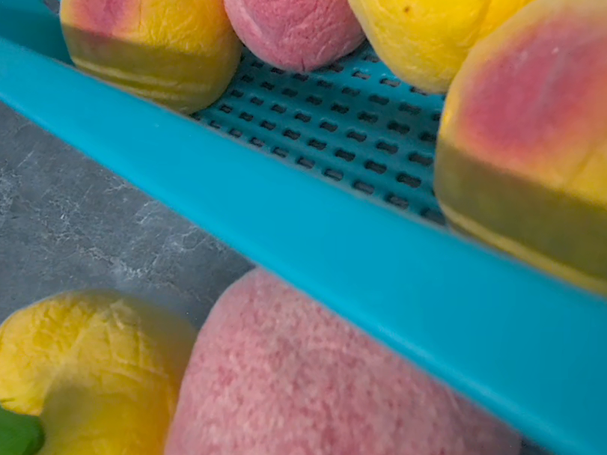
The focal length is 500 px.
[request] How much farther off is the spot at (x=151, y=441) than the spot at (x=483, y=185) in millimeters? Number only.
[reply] 21
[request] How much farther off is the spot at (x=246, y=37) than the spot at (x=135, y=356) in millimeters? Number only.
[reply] 77
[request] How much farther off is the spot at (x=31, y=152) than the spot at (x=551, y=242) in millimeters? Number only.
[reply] 220
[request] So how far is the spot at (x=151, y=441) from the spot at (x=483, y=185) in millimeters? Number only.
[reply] 90
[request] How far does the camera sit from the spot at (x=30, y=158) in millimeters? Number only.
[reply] 309
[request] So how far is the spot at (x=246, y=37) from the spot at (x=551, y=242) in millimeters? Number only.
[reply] 154
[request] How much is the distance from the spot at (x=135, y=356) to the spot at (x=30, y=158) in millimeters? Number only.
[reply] 229
